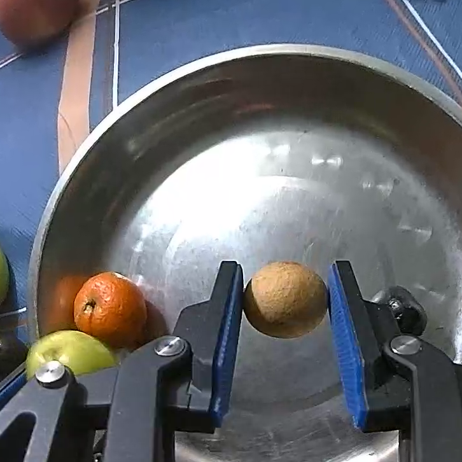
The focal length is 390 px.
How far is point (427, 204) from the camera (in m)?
0.178
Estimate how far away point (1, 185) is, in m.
0.220
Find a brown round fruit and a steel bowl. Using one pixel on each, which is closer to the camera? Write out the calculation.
Brown round fruit: at (284, 296), depth ≈ 11.0 cm
Steel bowl: at (259, 156), depth ≈ 20.4 cm
Comparison: 11.0 < 20.4
Answer: brown round fruit
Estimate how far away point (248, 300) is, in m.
0.115
